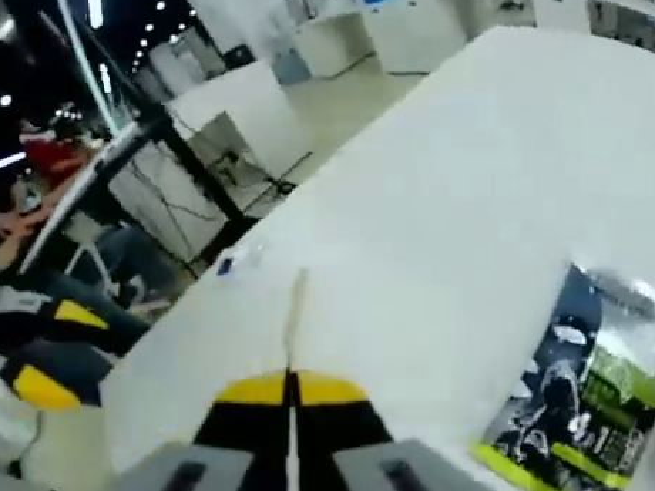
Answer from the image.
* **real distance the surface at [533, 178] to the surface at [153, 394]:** 0.433 meters
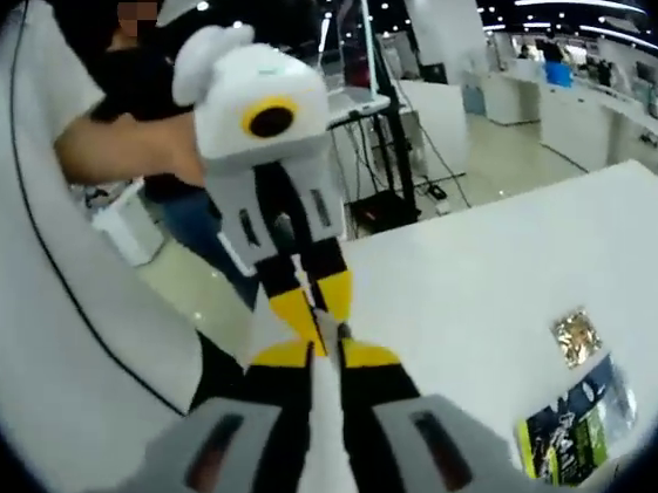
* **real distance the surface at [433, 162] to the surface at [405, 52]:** 3.856 meters
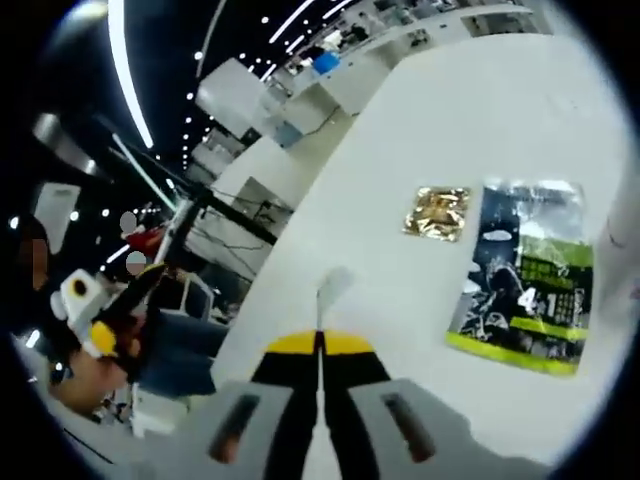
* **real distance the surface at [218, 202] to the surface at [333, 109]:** 3.487 meters
